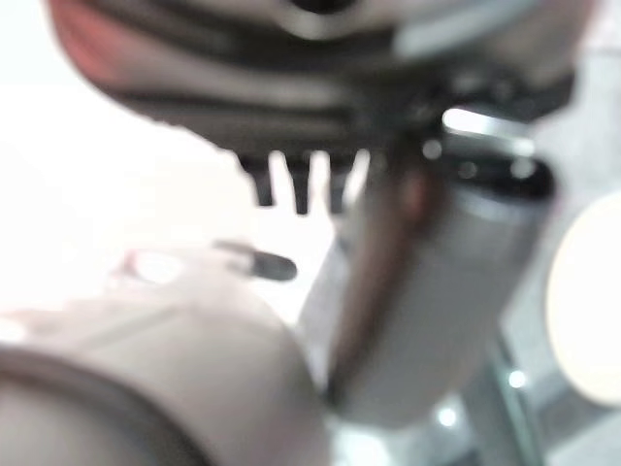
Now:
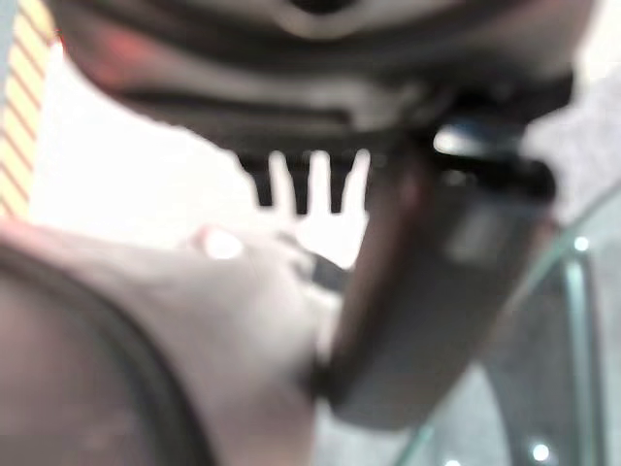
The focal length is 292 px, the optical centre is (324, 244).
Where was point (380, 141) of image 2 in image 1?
on the gripper
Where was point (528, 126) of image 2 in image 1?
on the gripper
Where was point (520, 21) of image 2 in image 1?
on the gripper
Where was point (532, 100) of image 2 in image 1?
on the gripper
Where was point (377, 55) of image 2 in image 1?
on the gripper
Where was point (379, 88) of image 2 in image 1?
on the gripper
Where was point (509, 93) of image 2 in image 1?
on the gripper
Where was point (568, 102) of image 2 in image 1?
on the gripper
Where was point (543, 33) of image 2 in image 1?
on the gripper
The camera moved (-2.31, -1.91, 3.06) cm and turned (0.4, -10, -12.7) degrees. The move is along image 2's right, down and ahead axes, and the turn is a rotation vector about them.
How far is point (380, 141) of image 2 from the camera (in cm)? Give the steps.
In image 1: it moves with the camera, so can't triangulate
Estimated depth ≈ 6.2 cm
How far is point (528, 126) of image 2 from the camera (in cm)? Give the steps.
In image 1: it moves with the camera, so can't triangulate
Estimated depth ≈ 5.2 cm
